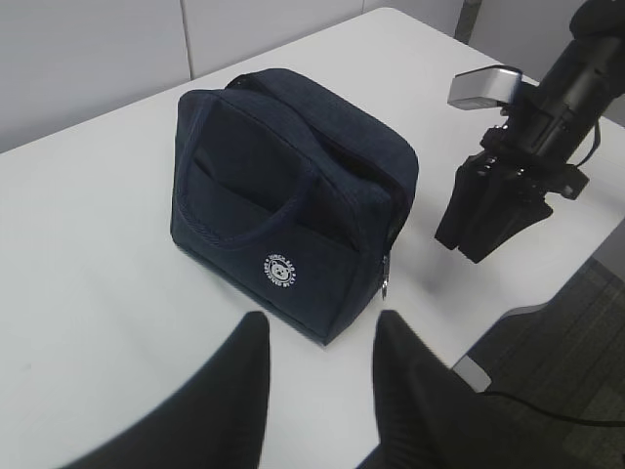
The width across the bag works out to 23.9 cm.
